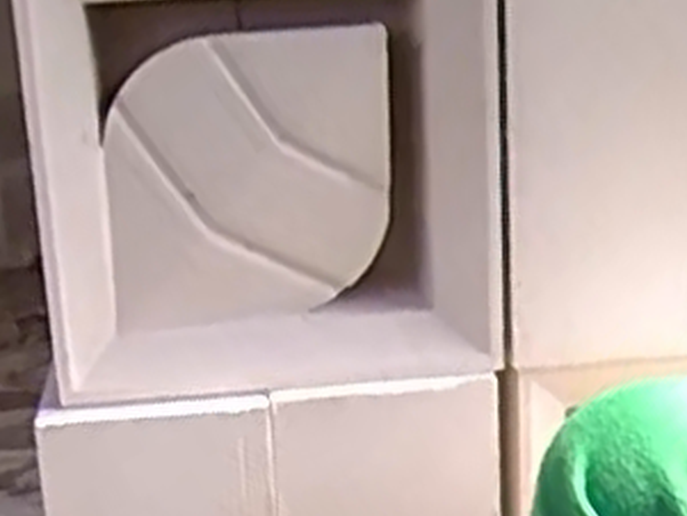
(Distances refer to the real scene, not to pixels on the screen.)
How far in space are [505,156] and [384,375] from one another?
11.1 cm

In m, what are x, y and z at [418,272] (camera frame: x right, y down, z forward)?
(0.035, 0.007, 0.609)

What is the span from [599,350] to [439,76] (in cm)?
14.2

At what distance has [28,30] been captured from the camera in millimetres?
585

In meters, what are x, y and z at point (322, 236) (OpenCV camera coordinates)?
(-0.009, -0.010, 0.602)

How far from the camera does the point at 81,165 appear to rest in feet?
1.976

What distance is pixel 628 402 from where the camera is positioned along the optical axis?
0.476m

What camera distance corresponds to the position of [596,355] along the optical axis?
0.600m

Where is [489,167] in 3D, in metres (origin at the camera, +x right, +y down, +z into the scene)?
(0.064, -0.039, 0.584)

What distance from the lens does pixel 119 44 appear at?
1.901ft

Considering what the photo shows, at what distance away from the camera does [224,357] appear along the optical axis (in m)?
0.587

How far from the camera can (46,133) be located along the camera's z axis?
23.04 inches

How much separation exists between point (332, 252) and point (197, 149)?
0.076 metres

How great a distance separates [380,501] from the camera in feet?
1.978

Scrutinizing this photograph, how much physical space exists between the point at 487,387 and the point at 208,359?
0.411 feet

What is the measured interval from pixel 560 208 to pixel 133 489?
0.223 metres

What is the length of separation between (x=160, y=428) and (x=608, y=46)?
250mm

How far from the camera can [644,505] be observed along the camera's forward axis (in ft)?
1.447
